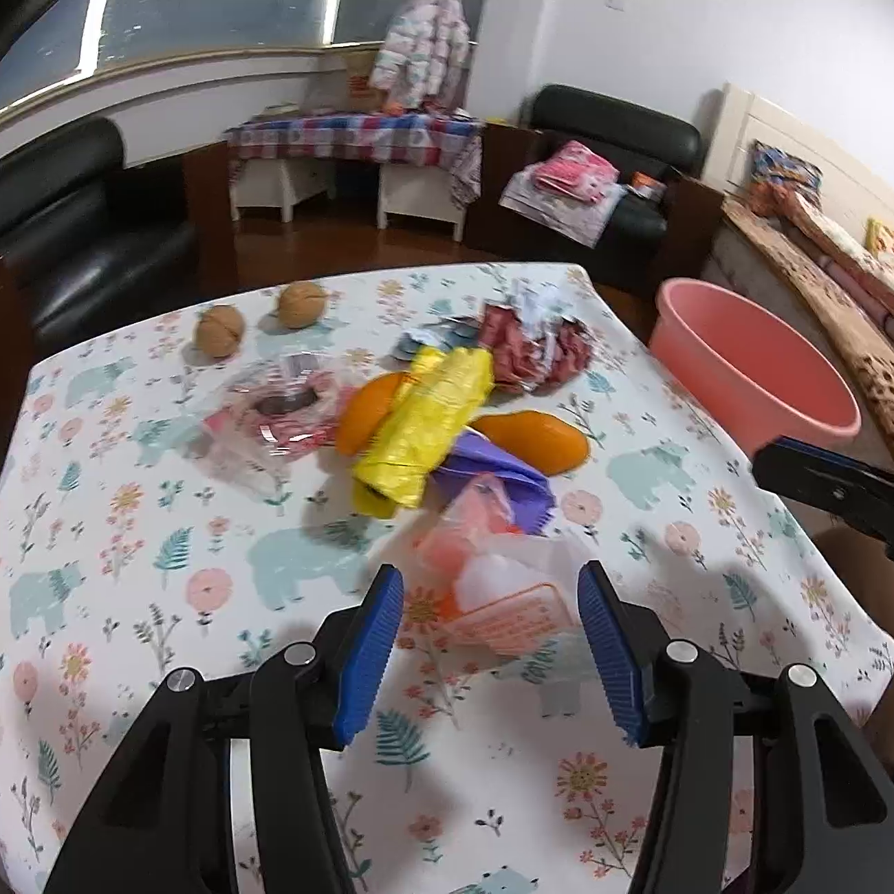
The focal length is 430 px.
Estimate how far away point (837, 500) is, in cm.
11.4
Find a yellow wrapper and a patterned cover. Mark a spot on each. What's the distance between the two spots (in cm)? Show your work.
Yellow wrapper: pixel (419, 432), depth ≈ 16.8 cm
Patterned cover: pixel (239, 563), depth ≈ 15.9 cm
Offset in the image plane ≈ 9.9 cm
Depth offset = 16.8 - 15.9 = 0.9 cm
Straight-line distance = √(offset in the image plane² + depth offset²) = √(9.9² + 0.9²) = 9.9 cm
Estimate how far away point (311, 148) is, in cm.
129.9
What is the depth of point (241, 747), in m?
0.111
